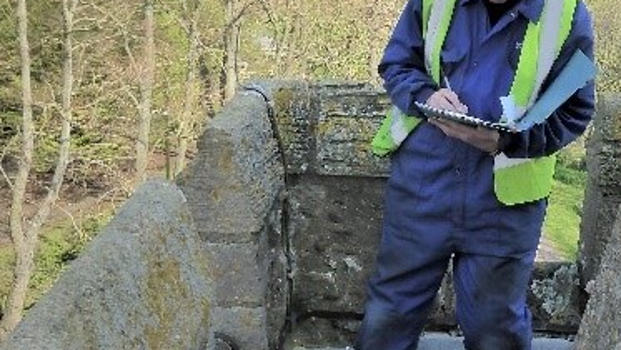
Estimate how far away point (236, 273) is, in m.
2.631
